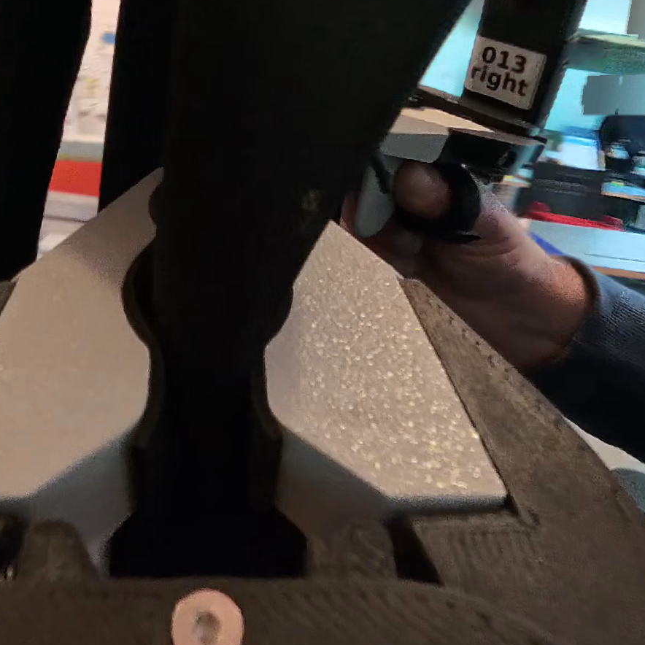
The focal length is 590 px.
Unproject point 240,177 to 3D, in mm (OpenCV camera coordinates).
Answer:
(-10, -18, 68)

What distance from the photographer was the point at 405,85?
0.070m

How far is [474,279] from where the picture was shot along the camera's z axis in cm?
30.9

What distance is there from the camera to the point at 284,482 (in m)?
0.075

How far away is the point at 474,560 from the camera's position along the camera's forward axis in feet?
0.218

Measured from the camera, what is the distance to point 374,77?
67 mm

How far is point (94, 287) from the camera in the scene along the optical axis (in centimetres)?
8.7

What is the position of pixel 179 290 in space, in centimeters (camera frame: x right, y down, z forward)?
(-2.0, -0.5, 7.7)

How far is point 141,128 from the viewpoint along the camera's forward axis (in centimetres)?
11.5

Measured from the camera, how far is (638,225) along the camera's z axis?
16.650 ft

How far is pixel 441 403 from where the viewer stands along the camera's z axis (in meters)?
0.080

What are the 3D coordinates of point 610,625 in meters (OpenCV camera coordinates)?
(0.024, 0.026, 0.064)
